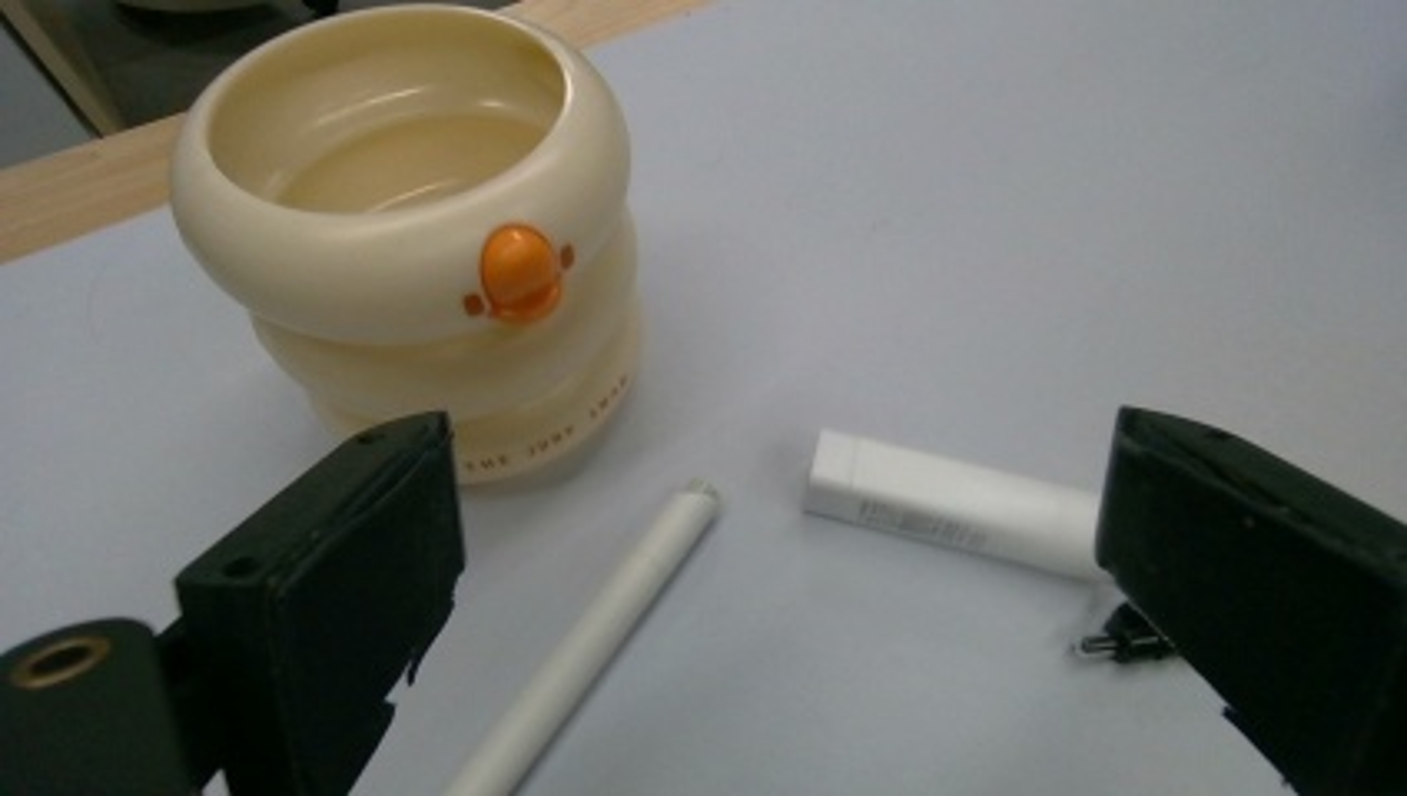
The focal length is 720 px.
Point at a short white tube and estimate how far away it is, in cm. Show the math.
Position in the image: (954, 502)
Edges: (949, 549), (969, 465)
Span in the image = sqrt((969 - 949)**2 + (549 - 465)**2) = 86 px
Real span ~ 2.5 cm
Distance = focal length * real span / span in the image = 720 * 2.5 / 86 = 20.9 cm
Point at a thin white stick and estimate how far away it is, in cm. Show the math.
Position in the image: (598, 638)
Edges: (568, 633), (611, 666)
Span in the image = sqrt((611 - 568)**2 + (666 - 633)**2) = 54 px
Real span ~ 1.4 cm
Distance = focal length * real span / span in the image = 720 * 1.4 / 54 = 18.7 cm
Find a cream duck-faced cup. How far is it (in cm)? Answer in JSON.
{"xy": [413, 233], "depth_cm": 14.0}
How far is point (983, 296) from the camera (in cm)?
26.9
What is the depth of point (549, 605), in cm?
19.8
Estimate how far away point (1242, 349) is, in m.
0.26
